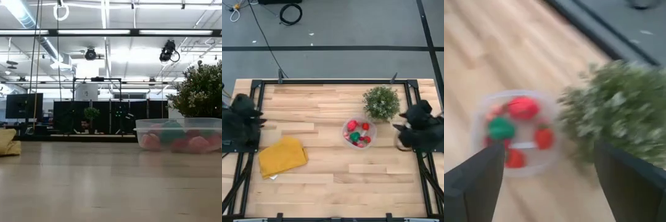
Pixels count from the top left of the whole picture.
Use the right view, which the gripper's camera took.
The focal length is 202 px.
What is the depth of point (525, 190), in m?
0.38
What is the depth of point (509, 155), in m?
0.37
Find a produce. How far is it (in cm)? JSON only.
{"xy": [521, 108], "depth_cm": 40.5}
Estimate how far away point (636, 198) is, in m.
0.07
